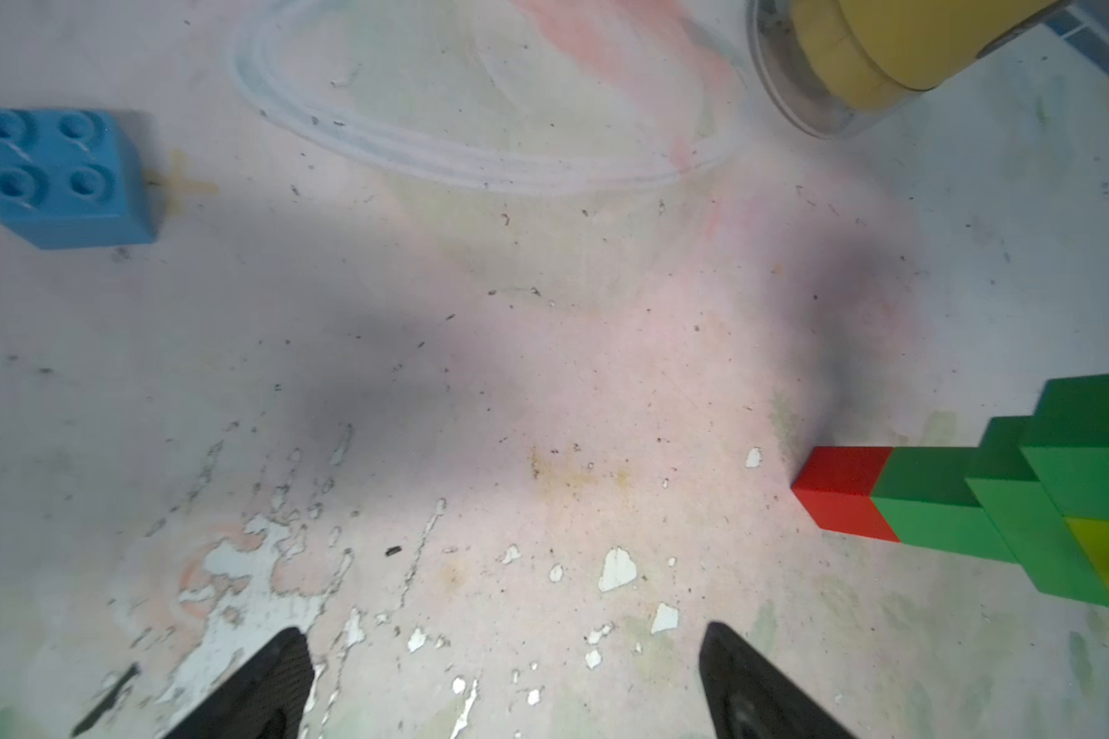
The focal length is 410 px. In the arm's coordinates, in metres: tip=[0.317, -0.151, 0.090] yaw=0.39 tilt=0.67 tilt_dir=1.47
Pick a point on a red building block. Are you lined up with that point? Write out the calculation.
Red building block: at (839, 474)
Going straight down, the gripper lands at: (434, 549)
Offset right in the picture ≈ 0.207 m
Offset up in the picture ≈ 0.024 m
Picture right, in the arm's axes = (cos(yaw), sin(yaw)) = (cos(0.39), sin(0.39)) = (0.925, 0.380)
Picture up, in the arm's axes = (-sin(yaw), cos(yaw)) = (-0.380, 0.925)
Move = offset right × picture right + offset up × picture up = 0.207 × (0.925, 0.380) + 0.024 × (-0.380, 0.925) = (0.182, 0.101) m
New position = tip + move = (0.317, -0.151) + (0.182, 0.101) = (0.499, -0.050) m
Length of the move = √(0.182² + 0.101²) = 0.208 m
Lined up (within 0.02 m)? 0.208 ≥ 0.02, so no
